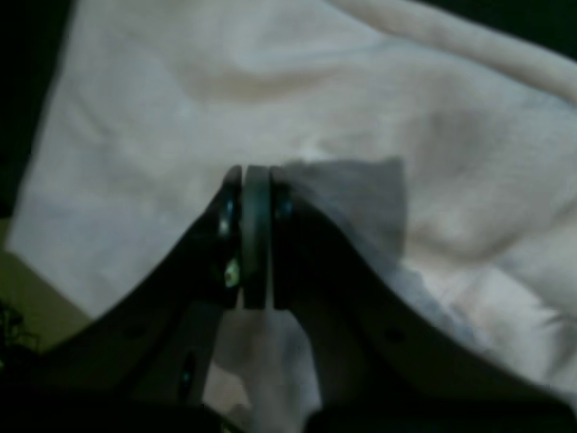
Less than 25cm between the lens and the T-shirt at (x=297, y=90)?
Yes.
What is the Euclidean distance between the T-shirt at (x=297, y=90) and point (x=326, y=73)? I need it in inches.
About 0.5in.
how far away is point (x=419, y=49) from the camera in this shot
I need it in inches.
The depth is 4.2in.
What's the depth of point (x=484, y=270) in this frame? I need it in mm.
The depth is 112mm.
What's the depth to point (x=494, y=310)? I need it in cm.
Depth: 11.3cm.
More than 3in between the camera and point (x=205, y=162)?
Yes.
